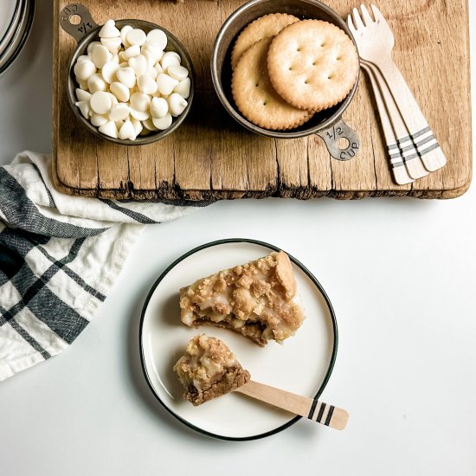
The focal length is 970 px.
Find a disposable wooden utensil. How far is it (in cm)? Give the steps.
Position in the image: (401, 92)
Endpoints: (361, 5), (435, 170)
Span in pixels = sqrt((435 - 361)^2 + (170 - 5)^2) = 181 px
Actual span ≈ 10.1 cm
Distance = focal length * actual span / span in pixels = 970 * 10.1 / 181 = 54.1 cm
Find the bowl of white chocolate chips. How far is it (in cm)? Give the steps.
Position in the image: (127, 79)
Endpoints: (63, 9), (174, 129)
Span in pixels = sqrt((174 - 63)^2 + (129 - 9)^2) = 163 px
Actual span ≈ 8.6 cm
Distance = focal length * actual span / span in pixels = 970 * 8.6 / 163 = 51.2 cm
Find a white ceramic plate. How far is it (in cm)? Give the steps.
Position in the image: (260, 362)
Endpoints: (143, 310), (326, 381)
Span in pixels = sqrt((326 - 143)^2 + (381 - 310)^2) = 196 px
Actual span ≈ 11.4 cm
Distance = focal length * actual span / span in pixels = 970 * 11.4 / 196 = 56.4 cm
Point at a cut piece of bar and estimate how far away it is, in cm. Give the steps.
Position in the image: (247, 299)
Endpoints: (180, 303), (295, 297)
Span in pixels = sqrt((295 - 180)^2 + (303 - 297)^2) = 115 px
Actual span ≈ 6.5 cm
Distance = focal length * actual span / span in pixels = 970 * 6.5 / 115 = 54.8 cm
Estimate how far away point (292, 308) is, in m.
0.543
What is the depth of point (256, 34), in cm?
51.8
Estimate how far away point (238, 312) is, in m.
0.543
